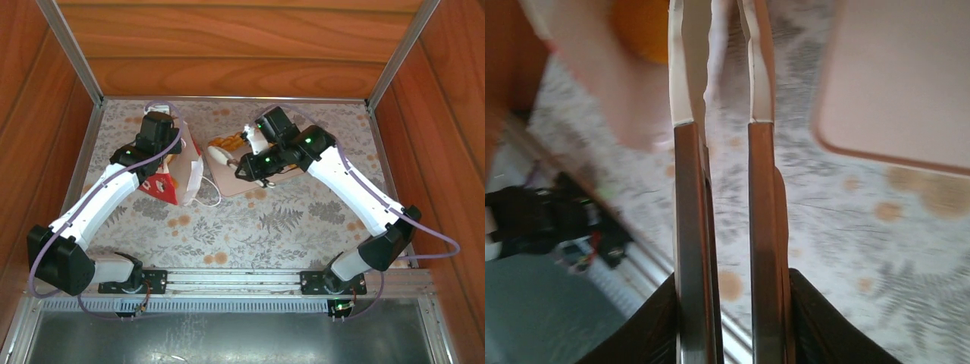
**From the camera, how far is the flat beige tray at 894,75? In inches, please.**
11.3 in

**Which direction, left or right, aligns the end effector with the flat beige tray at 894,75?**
right

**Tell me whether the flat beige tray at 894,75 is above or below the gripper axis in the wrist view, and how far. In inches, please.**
1.5 in up

